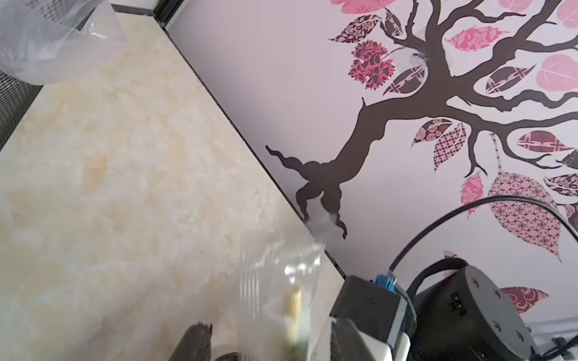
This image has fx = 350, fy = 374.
Give me the depth of pixel (541,275). A rough figure will do.

669 mm.

Compared to pixel (72,47), how much farther from the lens is pixel (275,89)? A rough figure will do.

532 mm.

how much further back is pixel (529,132) compared to pixel (448,313)
A rough figure will do.

367 mm.

Find which of pixel (64,359) and pixel (172,174) lies farther from the camera.

Pixel (172,174).

what's the real distance pixel (72,47) to pixel (541,275)
A rough figure will do.

782 mm.

